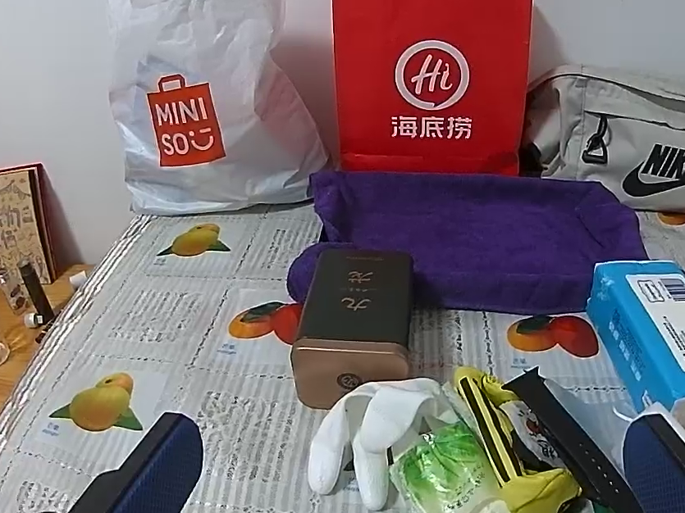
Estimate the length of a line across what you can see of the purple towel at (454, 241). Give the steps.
Actual size ≈ 33.3 cm
Endpoints: (324, 234), (644, 252)
Size in the image = √((644 - 324)² + (252 - 234)²) = 321 px
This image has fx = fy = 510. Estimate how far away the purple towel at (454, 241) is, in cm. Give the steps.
Depth = focal length × actual size / size in the image = 510 × 33.3 / 321 = 52.9 cm
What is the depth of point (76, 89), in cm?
63.2
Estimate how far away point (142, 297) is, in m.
0.45
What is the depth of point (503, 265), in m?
0.51
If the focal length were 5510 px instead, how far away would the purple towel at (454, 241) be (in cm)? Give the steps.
Depth = focal length × actual size / size in the image = 5510 × 33.3 / 321 = 571.6 cm
